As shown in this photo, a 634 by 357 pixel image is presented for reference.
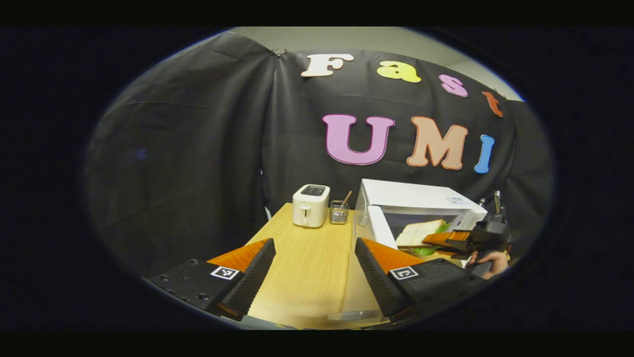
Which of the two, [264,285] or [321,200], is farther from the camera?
[321,200]

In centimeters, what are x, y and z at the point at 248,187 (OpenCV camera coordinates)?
(-34.2, 3.4, 74.3)

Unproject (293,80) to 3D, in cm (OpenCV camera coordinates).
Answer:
(-12.5, -62.6, 68.9)

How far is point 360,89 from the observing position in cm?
61.8

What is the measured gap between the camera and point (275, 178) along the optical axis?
80.8 centimetres

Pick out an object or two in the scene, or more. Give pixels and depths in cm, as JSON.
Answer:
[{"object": "wooden table", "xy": [306, 258], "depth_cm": 44.7}]

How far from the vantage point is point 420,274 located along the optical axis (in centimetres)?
6.0

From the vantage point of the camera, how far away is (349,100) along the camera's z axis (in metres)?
0.647

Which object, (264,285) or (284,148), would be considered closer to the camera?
(264,285)

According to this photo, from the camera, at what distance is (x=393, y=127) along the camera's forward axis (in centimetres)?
62.7

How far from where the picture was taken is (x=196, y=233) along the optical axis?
0.465 m

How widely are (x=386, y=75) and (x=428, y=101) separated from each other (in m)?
0.264

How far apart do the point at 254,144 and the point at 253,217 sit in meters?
0.449

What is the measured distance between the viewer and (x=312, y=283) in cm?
33.8

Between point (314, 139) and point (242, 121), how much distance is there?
359 millimetres

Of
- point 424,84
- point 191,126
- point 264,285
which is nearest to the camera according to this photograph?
point 264,285

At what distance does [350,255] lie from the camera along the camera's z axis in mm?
454

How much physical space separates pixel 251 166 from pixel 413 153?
2.576ft
